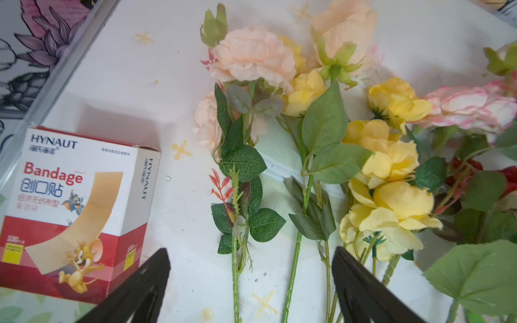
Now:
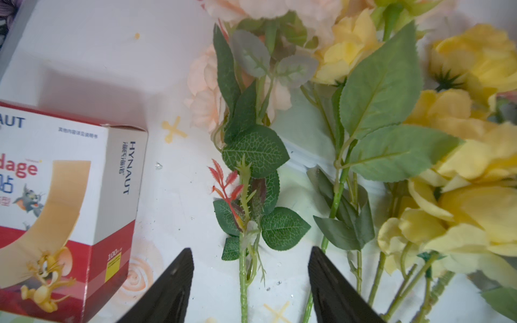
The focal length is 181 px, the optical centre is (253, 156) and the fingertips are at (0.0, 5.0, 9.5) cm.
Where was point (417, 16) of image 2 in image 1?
[350, 72]
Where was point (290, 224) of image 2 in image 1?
[271, 220]
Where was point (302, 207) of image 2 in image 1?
[281, 209]
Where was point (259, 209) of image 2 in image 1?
[246, 207]
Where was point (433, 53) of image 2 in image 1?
[368, 95]
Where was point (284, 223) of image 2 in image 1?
[266, 220]
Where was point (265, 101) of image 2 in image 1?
[249, 129]
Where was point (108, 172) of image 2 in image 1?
[134, 180]
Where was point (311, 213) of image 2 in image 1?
[287, 212]
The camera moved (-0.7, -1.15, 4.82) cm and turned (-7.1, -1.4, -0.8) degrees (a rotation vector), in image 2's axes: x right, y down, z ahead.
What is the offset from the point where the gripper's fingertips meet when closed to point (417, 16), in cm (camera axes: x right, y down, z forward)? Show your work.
In image 1: (350, 72)
Lens distortion: small
Corrected for the turn = (350, 72) rotated by (7.1, 1.4, 0.8) degrees = (364, 43)
Shift in x = 364 − 417 = -53 px
Pixels from centre = 364 − 253 = 111 px
Depth = (focal length × move right − pixels from centre × move ahead) ÷ shift = (181 × (-0.7) − 111 × 4.82) ÷ (-53) = (-126.7 − 535.02) ÷ (-53) = -661.72 ÷ (-53) = 12.5 cm
Right of the camera ≈ 11.4 cm
Down from the camera ≈ -9.0 cm
Offset = (right, down, depth) − fingertips = (11.4, -9.0, 12.5) − (0.0, 5.0, 9.5) = (11.4, -14.0, 3.0) cm
Would closing now pinch that exact spot? no
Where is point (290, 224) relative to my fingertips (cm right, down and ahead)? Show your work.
In image 1: (271, 220)
Lens distortion: small
Corrected for the turn = (271, 220) rotated by (7.1, 1.4, 0.8) degrees = (274, 196)
Shift in y = 196 − 224 = -28 px
Pixels from centre = 196 − 156 = 40 px
Depth = (focal length × move down − pixels from centre × move ahead) ÷ shift = (181 × (-1.15) − 40 × 4.82) ÷ (-28) = (-208.15 − 192.8) ÷ (-28) = -400.95 ÷ (-28) = 14.3 cm
Right of the camera ≈ 3.0 cm
Down from the camera ≈ 5.0 cm
Offset = (right, down, depth) − fingertips = (3.0, 5.0, 14.3) − (0.0, 5.0, 9.5) = (3.0, 0.0, 4.8) cm
Would closing now pinch that exact spot? no
